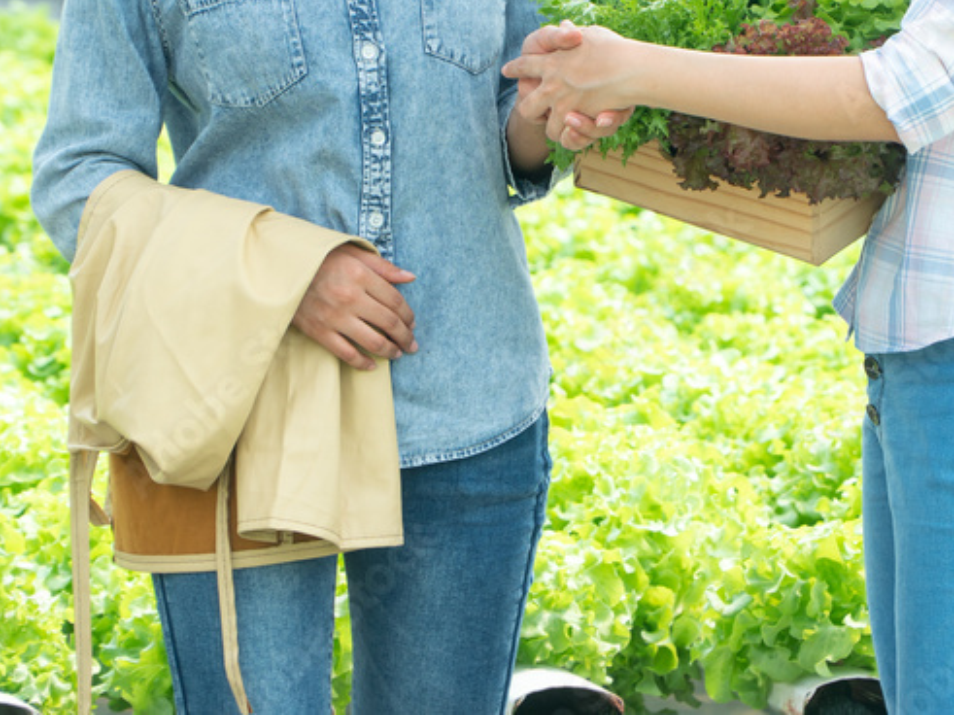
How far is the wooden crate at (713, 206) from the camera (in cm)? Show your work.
Opposite edges: (574, 165), (868, 231)
Real size ≈ 34.6 cm
Apparent size = √((868 - 574)² + (231 - 165)²) = 301 px
Focal length ≈ 3600 px
Distance = focal length · real size / apparent size = 3600 · 34.6 / 301 = 413.8 cm
